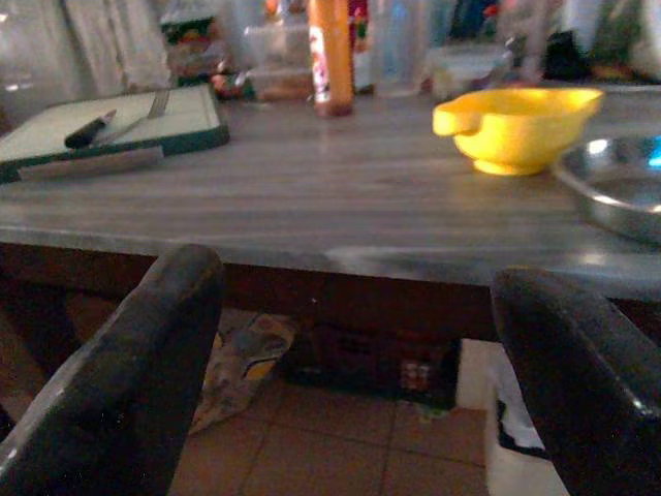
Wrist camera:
Of the spot at x=181, y=208 and the yellow bowl located at x=521, y=125, the camera is farther from the spot at x=181, y=208.
Taking depth into account, the yellow bowl located at x=521, y=125 and the spot at x=523, y=185 are 5cm apart.
The z-distance from the camera to the spot at x=207, y=321 is 9cm.
From the lens, the spot at x=523, y=185 is about 33cm away.
The spot at x=532, y=259 has a depth from the camera of 24cm.
From the lens, the spot at x=585, y=19 is about 64cm away.
The range from the camera to the spot at x=612, y=183 is 29cm.
